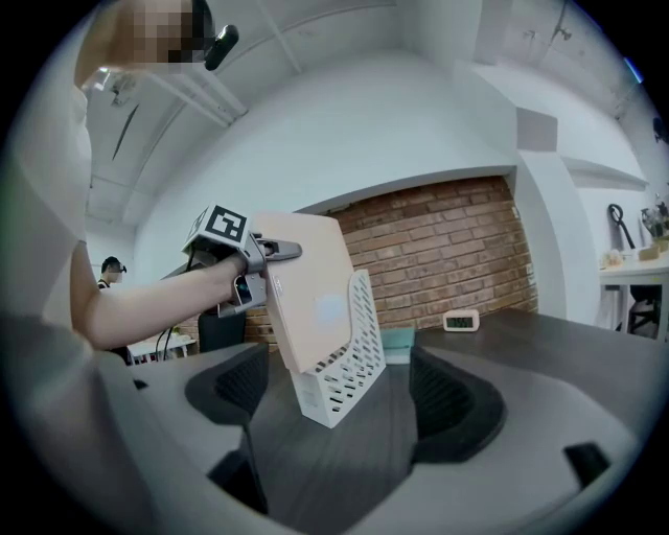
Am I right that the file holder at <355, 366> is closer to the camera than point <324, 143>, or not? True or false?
True.
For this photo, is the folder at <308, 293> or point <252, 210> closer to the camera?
The folder at <308, 293>.
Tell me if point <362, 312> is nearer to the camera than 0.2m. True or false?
False.
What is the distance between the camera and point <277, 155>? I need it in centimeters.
79.6cm.
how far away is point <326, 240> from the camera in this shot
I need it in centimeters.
38.7cm.
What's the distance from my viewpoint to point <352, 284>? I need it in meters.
0.389m.
